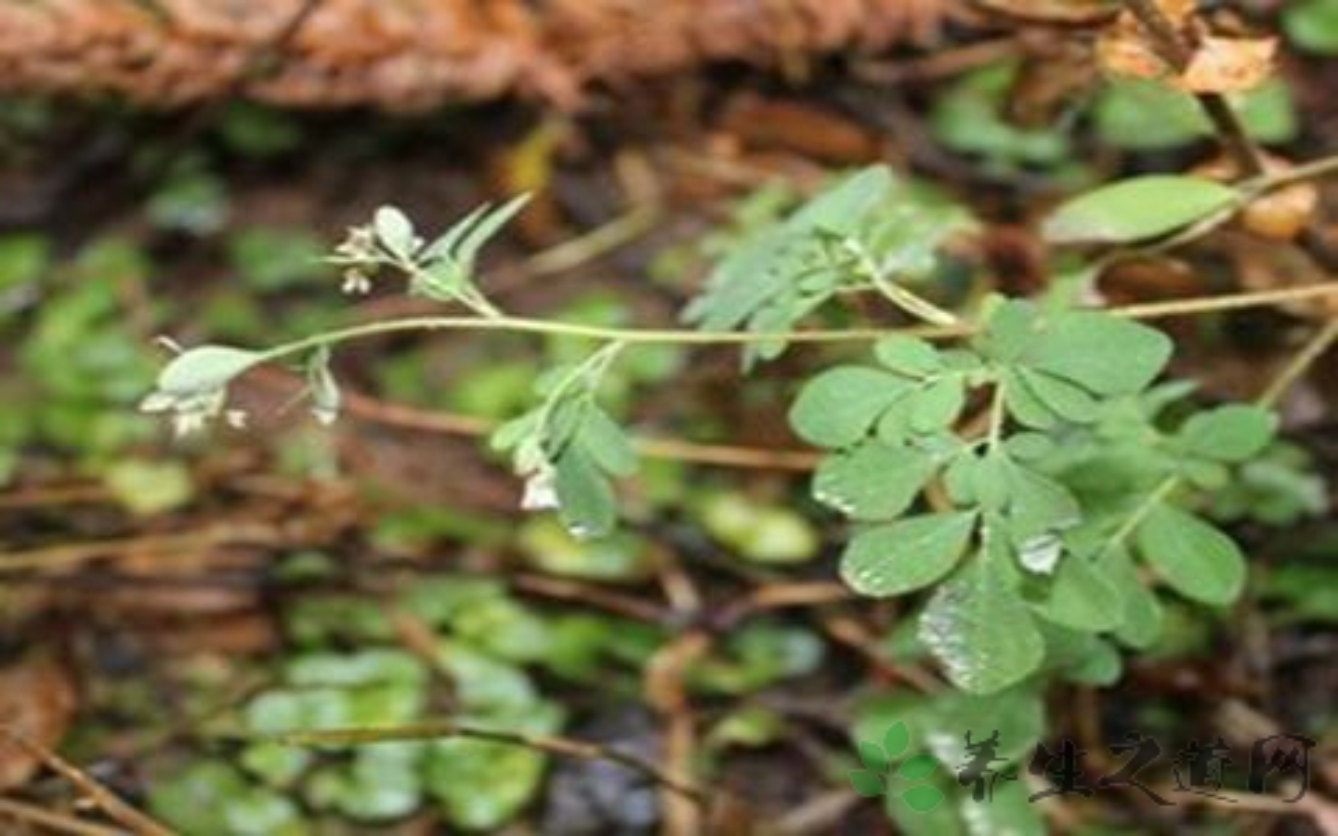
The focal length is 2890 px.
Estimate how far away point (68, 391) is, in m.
0.442
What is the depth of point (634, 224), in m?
0.475
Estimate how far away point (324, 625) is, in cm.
40.2
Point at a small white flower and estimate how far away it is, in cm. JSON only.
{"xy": [190, 408], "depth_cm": 30.4}
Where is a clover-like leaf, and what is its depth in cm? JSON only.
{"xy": [1099, 352], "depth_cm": 31.2}
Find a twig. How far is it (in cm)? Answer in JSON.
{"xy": [491, 739], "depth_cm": 35.5}
